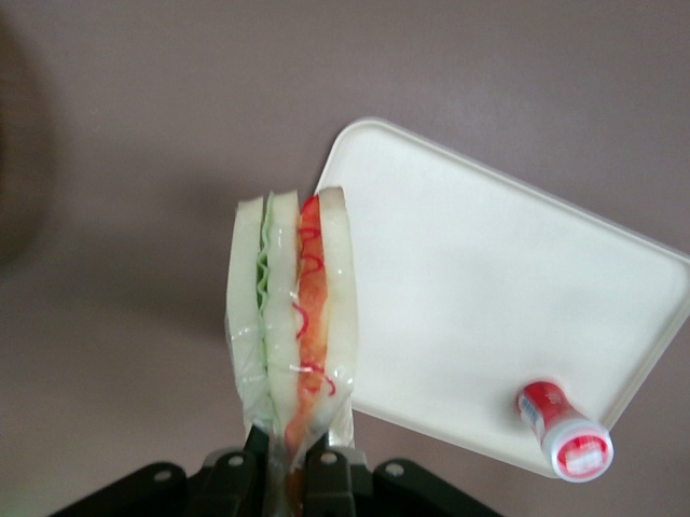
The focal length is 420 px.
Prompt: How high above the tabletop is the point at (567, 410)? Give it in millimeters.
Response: Its height is 51 mm.

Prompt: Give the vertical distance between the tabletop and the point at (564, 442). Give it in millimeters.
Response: Its height is 81 mm.

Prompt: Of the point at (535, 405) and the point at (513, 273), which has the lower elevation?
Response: The point at (513, 273) is lower.

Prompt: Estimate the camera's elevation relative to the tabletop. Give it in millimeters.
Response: It's 387 mm up.

